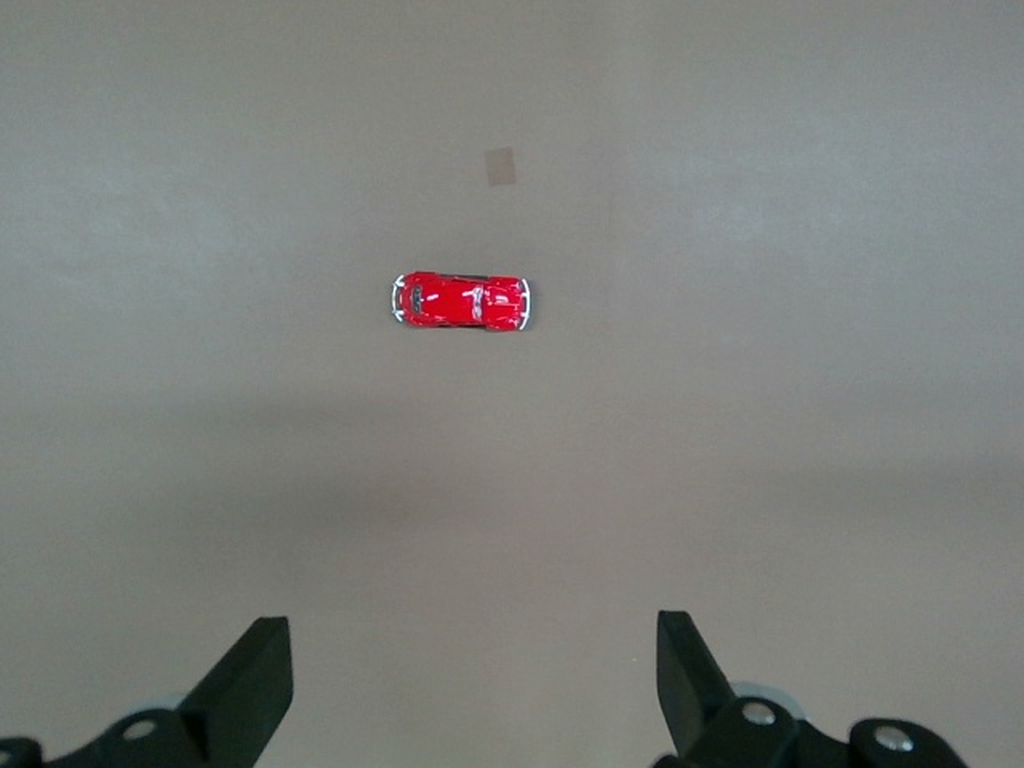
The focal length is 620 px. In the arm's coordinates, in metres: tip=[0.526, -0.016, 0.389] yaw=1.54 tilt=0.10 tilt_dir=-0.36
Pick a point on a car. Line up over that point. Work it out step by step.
Car: at (428, 300)
Where the gripper would land: (519, 382)
Error right in the image ~ -0.073 m
Error up in the image ~ 0.075 m
Image right, in the arm's axes = (cos(yaw), sin(yaw)) = (cos(1.54), sin(1.54)) = (0.031, 1.000)
Image up, in the arm's axes = (-sin(yaw), cos(yaw)) = (-1.000, 0.031)
Move = error right * image right + error up * image up = -0.073 * (0.031, 1.000) + 0.075 * (-1.000, 0.031) = (-0.077, -0.071) m
Goal = tip + move = (0.526, -0.016) + (-0.077, -0.071) = (0.449, -0.087) m
Distance to move = sqrt((-0.077)**2 + (-0.071)**2) = 0.105 m
Lined up already (within 0.02 m)? 0.105 >= 0.02, so no
